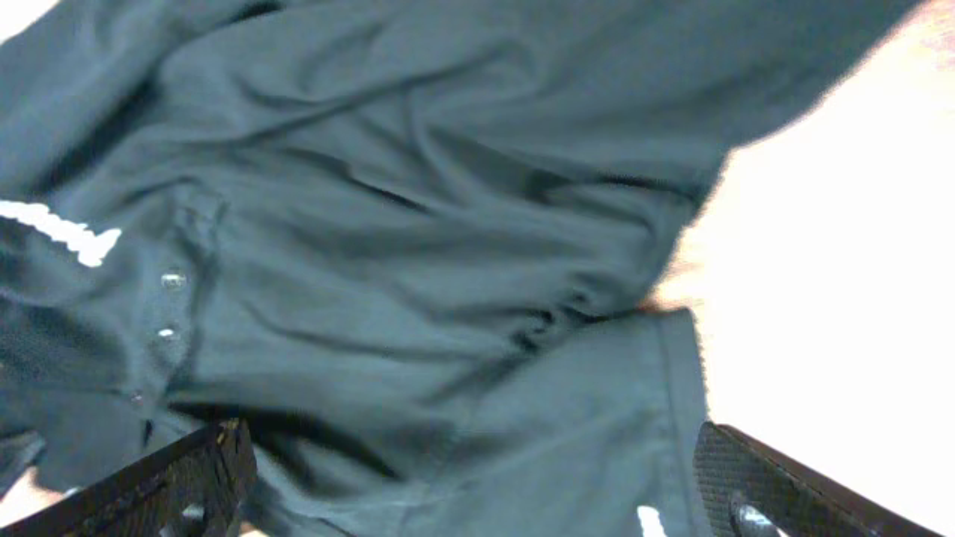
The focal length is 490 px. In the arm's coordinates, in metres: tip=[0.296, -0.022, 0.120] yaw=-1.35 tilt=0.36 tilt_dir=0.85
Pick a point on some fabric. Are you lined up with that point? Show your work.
Fabric: pixel (352, 196)
Where the gripper would land: (537, 305)
Error right in the picture ≈ -0.089 m
Error up in the picture ≈ 0.049 m
Picture right, in the arm's axes = (cos(yaw), sin(yaw)) = (cos(-1.35), sin(-1.35)) = (0.219, -0.976)
Picture up, in the arm's axes = (-sin(yaw), cos(yaw)) = (0.976, 0.219)
Move = error right × picture right + error up × picture up = -0.089 × (0.219, -0.976) + 0.049 × (0.976, 0.219) = (0.028, 0.098) m
Goal = tip + move = (0.296, -0.022) + (0.028, 0.098) = (0.324, 0.076) m
Distance to move = √(0.028² + 0.098²) = 0.102 m
Lined up (within 0.02 m)? 0.102 ≥ 0.02, so no
